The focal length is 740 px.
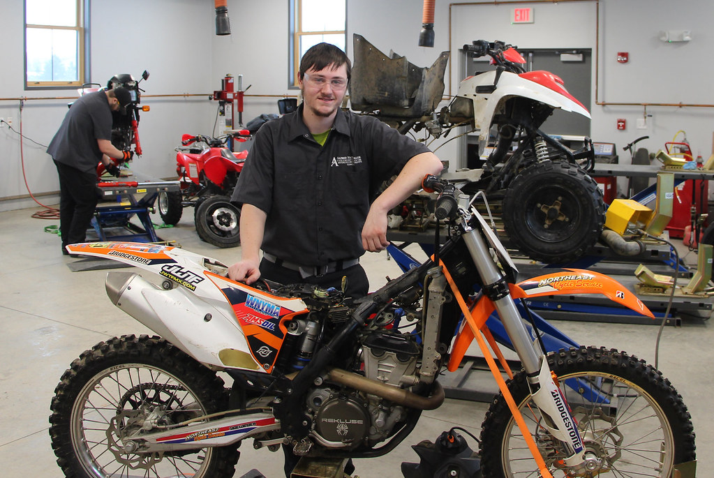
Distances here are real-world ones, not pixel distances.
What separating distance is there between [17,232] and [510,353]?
6078 millimetres

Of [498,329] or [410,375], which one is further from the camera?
[498,329]

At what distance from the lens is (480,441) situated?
249 centimetres

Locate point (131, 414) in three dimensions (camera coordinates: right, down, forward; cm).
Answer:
(-80, 62, 263)

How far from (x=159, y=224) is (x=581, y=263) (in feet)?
18.6

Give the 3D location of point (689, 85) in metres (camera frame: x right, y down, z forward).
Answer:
(4.04, -1.87, 9.02)

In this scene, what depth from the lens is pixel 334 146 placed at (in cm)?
269

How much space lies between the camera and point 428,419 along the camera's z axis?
3.60 metres

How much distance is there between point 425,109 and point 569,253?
1.41m

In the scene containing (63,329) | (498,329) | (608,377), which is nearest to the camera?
(608,377)

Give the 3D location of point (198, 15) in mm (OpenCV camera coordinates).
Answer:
(-2531, -3579, 11836)

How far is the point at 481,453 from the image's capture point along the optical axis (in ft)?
8.08

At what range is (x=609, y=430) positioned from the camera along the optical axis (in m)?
2.47

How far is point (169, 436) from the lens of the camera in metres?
2.56

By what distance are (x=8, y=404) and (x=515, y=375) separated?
8.65ft

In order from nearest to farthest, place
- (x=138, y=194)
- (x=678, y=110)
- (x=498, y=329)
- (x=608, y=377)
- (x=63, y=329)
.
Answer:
1. (x=608, y=377)
2. (x=498, y=329)
3. (x=63, y=329)
4. (x=138, y=194)
5. (x=678, y=110)

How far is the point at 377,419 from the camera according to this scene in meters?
2.51

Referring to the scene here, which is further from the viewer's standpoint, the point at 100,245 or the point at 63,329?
the point at 63,329

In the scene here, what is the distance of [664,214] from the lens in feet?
16.5

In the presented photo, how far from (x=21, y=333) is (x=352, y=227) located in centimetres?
311

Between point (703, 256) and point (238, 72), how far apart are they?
8.55 metres

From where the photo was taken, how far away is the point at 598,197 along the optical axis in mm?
4262

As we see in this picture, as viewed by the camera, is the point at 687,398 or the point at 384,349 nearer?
the point at 384,349
